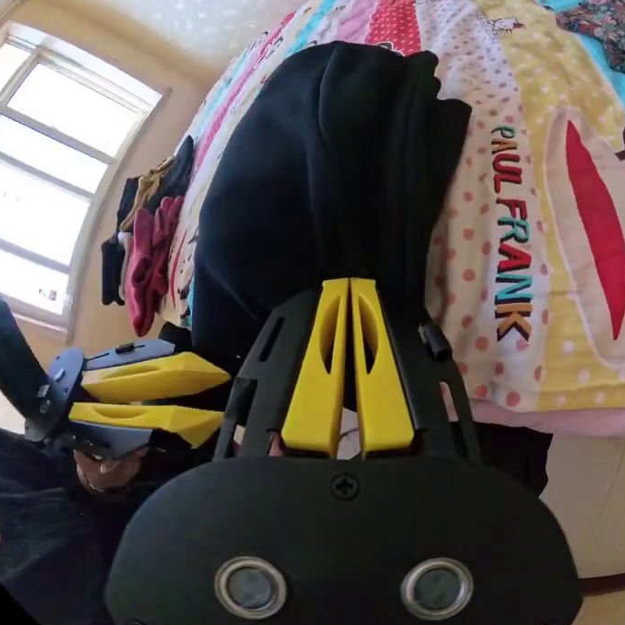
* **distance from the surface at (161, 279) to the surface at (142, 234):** 16 cm
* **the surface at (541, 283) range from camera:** 11 cm
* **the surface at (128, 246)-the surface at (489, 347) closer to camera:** the surface at (489, 347)
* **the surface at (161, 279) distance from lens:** 55 cm
